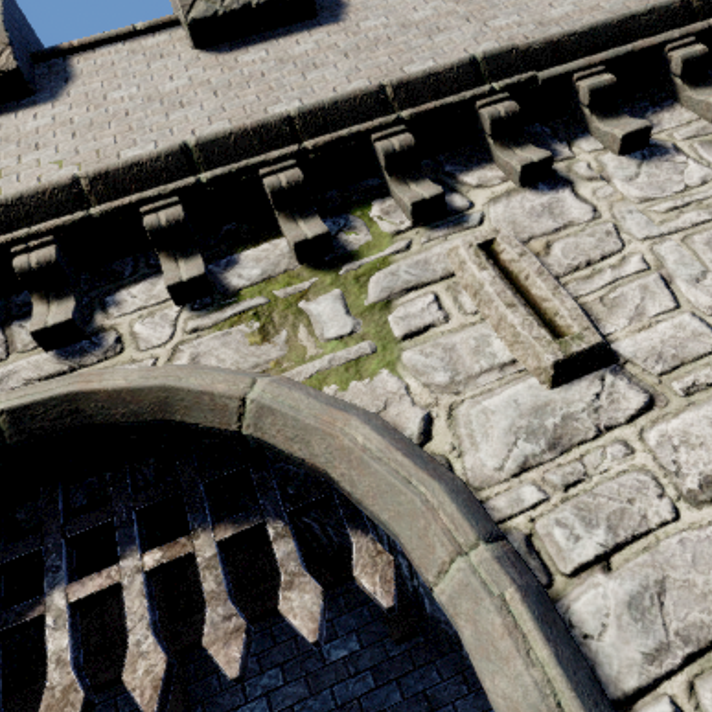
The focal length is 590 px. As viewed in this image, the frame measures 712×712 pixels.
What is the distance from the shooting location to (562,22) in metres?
5.98

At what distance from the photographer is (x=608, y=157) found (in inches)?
207

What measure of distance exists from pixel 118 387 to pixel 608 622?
323 cm

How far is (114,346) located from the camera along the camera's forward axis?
4597 mm

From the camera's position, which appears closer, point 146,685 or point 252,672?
point 146,685

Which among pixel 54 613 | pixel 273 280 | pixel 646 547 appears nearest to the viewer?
pixel 646 547

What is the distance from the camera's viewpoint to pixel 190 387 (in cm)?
386

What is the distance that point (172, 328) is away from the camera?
15.2 feet

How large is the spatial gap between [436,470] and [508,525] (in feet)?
1.63

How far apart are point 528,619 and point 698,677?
32.6 inches

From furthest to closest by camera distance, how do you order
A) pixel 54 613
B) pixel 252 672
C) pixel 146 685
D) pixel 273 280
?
pixel 252 672, pixel 273 280, pixel 54 613, pixel 146 685

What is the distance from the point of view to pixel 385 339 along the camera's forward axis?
13.7 feet

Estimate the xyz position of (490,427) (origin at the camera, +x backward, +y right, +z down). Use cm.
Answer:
(-354, 84, 45)

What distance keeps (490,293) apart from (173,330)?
2.36 meters

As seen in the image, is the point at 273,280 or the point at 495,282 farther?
the point at 273,280

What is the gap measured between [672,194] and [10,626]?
5.82 metres

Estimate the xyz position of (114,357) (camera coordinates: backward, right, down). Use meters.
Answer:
(-4.52, -1.73, 0.04)

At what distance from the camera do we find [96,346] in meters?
4.63

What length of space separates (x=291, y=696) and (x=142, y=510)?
87.2 inches

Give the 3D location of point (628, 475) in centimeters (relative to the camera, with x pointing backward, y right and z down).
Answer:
(-316, 156, 69)

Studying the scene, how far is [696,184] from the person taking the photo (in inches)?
189

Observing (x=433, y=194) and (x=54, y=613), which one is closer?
(x=54, y=613)

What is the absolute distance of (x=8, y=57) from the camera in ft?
20.9
